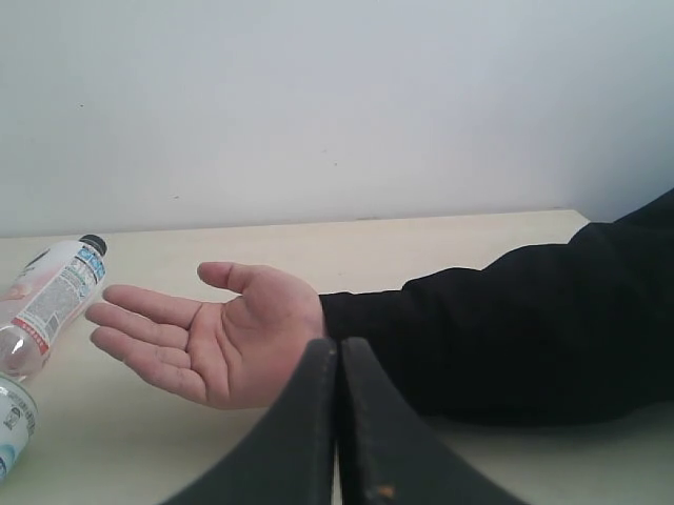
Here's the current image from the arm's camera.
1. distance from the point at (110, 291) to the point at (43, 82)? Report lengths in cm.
That's roughly 40.3 centimetres.
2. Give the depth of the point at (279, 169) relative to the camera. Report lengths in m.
0.678 metres or so.
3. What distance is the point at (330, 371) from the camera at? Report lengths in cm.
Around 9.9 centimetres.
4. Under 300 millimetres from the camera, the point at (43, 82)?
no
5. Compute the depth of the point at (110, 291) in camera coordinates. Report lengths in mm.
Maybe 315 millimetres.
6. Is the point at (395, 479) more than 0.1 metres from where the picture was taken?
no
